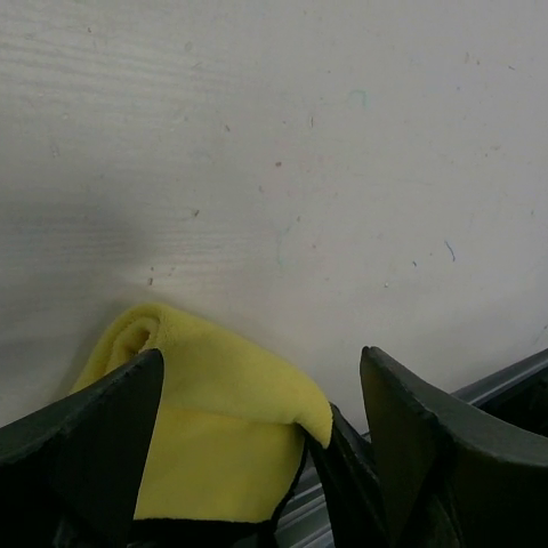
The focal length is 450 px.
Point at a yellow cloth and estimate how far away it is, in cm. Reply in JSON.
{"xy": [225, 453], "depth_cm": 22.4}
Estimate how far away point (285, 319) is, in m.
0.249
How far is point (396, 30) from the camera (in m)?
0.246
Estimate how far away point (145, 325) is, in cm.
17.8
